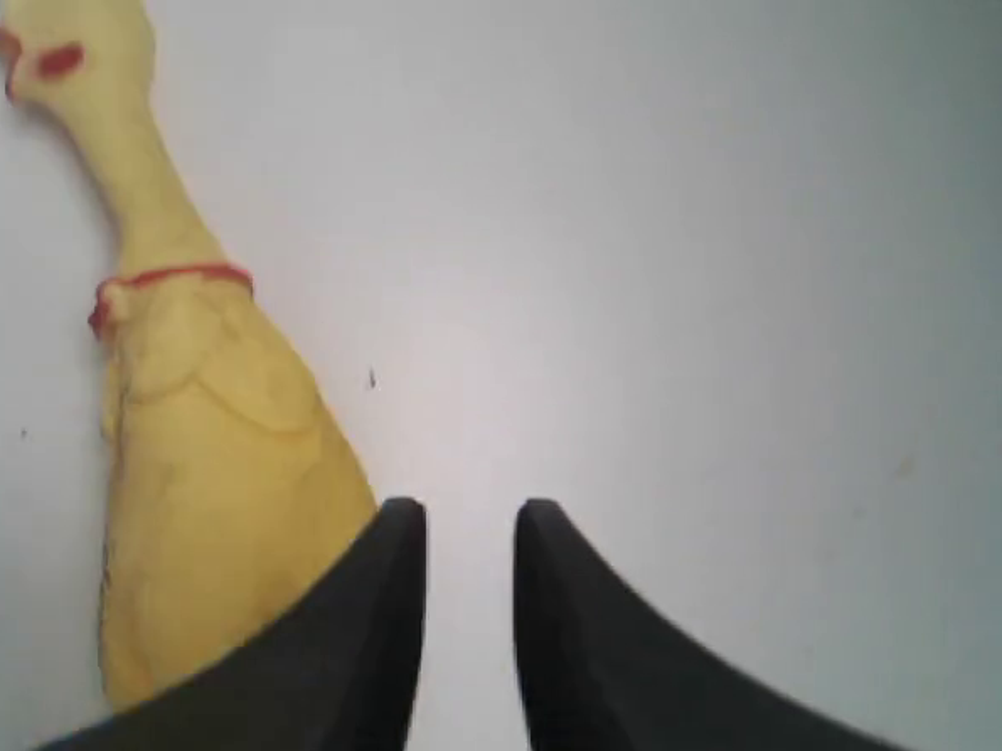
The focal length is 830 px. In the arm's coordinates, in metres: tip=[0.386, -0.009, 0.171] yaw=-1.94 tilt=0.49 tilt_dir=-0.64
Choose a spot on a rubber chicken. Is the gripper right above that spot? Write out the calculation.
Rubber chicken: at (239, 495)
Going straight down, the gripper lands at: (382, 518)
Offset right in the picture: about -0.044 m
Offset up in the picture: about 0.011 m
Picture right, in the arm's axes = (cos(yaw), sin(yaw)) = (cos(-1.94), sin(-1.94)) = (-0.361, -0.933)
Picture up, in the arm's axes = (-sin(yaw), cos(yaw)) = (0.933, -0.361)
Move = offset right * picture right + offset up * picture up = -0.044 * (-0.361, -0.933) + 0.011 * (0.933, -0.361) = (0.026, 0.037) m
New position = tip + move = (0.386, -0.009) + (0.026, 0.037) = (0.412, 0.028) m
Distance to move = sqrt(0.026^2 + 0.037^2) = 0.045 m
Lined up (within 0.02 m)? 0.045 >= 0.02, so no
